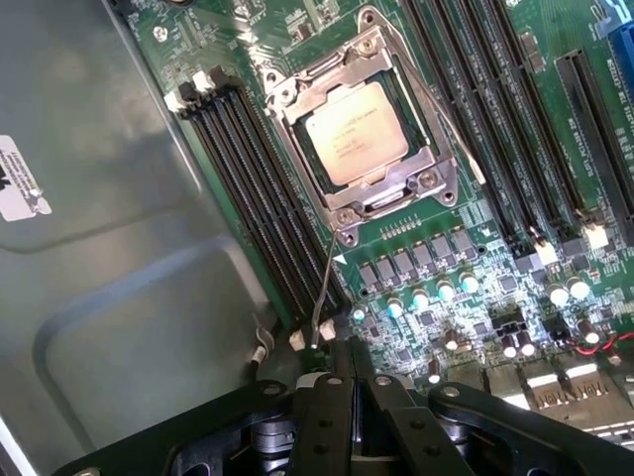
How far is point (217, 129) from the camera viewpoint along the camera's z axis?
21.4 cm

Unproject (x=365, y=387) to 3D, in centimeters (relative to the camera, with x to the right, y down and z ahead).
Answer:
(1.4, 4.2, 11.2)

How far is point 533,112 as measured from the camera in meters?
0.171

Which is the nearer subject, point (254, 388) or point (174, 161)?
point (254, 388)

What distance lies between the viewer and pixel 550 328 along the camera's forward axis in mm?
196

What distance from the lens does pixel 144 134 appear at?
19.9 cm

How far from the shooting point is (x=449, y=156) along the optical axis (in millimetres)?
187

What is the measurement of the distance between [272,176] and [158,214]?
0.064m

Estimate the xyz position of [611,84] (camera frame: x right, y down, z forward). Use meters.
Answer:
(0.126, -0.067, 0.164)

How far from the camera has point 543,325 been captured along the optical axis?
198 mm

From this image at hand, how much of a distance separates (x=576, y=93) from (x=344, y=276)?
0.456ft

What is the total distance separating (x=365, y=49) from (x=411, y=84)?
27 millimetres

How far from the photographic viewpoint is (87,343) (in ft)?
0.442

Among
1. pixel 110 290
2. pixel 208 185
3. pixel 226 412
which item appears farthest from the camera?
pixel 208 185

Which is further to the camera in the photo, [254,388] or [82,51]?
[82,51]

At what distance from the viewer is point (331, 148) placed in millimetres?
195

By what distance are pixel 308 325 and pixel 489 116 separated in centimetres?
14.3

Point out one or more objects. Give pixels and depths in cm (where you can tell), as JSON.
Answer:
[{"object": "thin wire locking lever", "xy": [325, 288]}, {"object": "cpu cover", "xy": [321, 72], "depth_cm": 19.0}]
